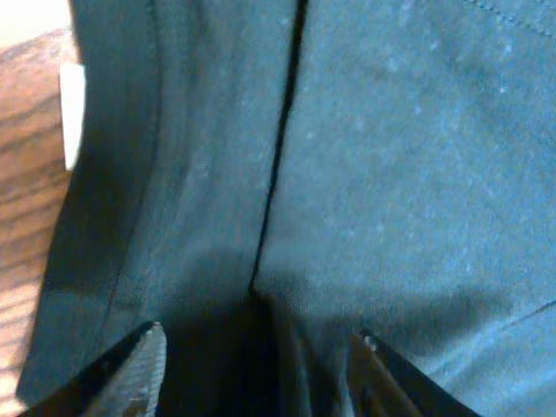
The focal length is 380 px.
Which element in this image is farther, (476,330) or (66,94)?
(476,330)

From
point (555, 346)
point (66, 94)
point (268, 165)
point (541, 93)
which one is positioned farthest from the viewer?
point (555, 346)

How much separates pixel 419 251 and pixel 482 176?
0.036 metres

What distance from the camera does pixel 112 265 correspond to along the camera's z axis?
0.107m

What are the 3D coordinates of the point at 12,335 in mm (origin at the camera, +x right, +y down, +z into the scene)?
(-78, 37, 105)

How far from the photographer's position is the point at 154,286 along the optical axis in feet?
0.372

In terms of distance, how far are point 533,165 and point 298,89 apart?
99 millimetres

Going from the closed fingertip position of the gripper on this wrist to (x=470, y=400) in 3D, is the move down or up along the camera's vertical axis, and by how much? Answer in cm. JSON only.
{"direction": "down", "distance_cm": 5.3}

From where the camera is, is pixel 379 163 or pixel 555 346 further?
pixel 555 346

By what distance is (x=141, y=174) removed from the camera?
10.3cm

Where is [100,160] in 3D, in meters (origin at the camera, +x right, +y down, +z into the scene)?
(-0.048, -0.013, 0.100)

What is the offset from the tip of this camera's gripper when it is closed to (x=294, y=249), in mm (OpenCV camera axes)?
(11, -20, 31)

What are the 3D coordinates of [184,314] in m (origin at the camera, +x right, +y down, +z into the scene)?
(-0.030, 0.034, 0.119)

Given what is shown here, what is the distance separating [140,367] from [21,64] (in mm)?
79

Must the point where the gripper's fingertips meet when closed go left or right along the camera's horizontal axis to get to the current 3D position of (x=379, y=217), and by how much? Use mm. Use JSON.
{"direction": "right", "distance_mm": 41}

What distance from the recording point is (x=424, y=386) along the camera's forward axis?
0.065 metres

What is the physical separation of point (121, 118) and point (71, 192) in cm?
2.5

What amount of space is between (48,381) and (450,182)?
0.488 ft

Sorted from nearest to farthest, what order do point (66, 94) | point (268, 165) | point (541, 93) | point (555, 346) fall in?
point (66, 94) → point (268, 165) → point (541, 93) → point (555, 346)

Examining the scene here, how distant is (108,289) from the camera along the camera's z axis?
0.355 ft

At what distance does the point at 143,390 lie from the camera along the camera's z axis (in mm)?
78

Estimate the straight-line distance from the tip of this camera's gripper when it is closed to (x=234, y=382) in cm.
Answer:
4.3

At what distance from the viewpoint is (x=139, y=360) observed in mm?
74

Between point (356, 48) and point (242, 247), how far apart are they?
0.070 metres

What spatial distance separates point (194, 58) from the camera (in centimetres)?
10.1

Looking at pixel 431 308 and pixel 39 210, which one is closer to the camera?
pixel 39 210

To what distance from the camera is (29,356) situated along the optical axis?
107 mm
